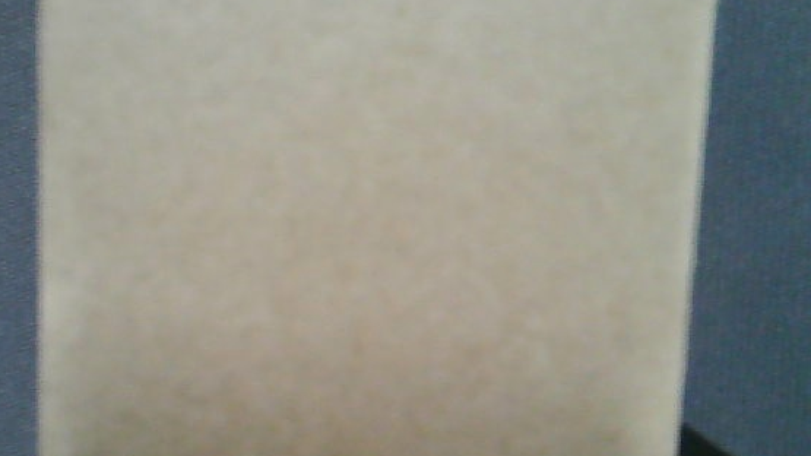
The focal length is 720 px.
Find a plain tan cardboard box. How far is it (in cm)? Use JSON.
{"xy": [371, 142], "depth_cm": 6.4}
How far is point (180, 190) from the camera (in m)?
0.065
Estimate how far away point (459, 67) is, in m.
0.063
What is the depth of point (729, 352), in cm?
20.7
